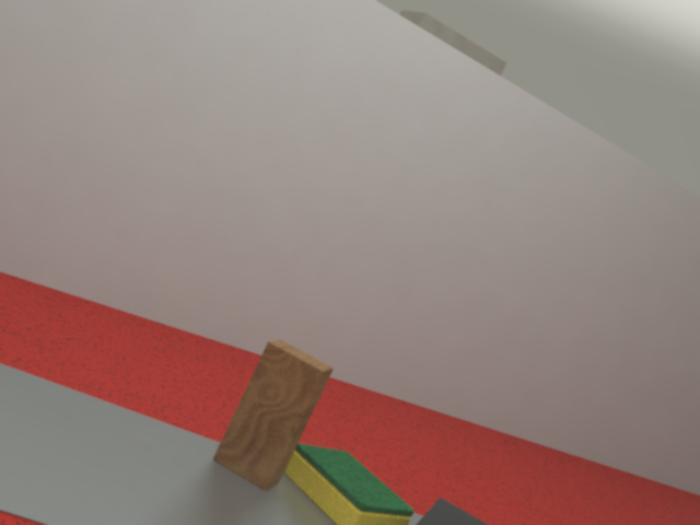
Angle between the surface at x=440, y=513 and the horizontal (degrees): 0
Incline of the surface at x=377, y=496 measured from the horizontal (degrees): 0
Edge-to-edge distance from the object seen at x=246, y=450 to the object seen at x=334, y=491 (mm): 20
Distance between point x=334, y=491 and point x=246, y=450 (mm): 76
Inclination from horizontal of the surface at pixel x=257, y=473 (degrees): 90
